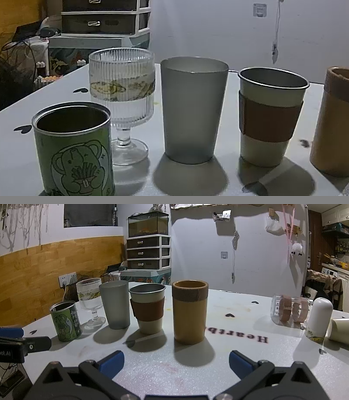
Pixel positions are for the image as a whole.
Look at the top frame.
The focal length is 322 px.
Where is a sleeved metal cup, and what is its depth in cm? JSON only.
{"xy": [271, 115], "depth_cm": 33.8}
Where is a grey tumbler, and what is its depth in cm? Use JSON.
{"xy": [192, 109], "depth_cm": 34.5}
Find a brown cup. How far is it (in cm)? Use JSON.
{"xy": [346, 120], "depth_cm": 32.7}
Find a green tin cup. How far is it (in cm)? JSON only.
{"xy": [75, 158], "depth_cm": 26.3}
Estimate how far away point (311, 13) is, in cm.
117.3
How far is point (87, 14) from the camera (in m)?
1.160
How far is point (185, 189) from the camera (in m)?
0.329
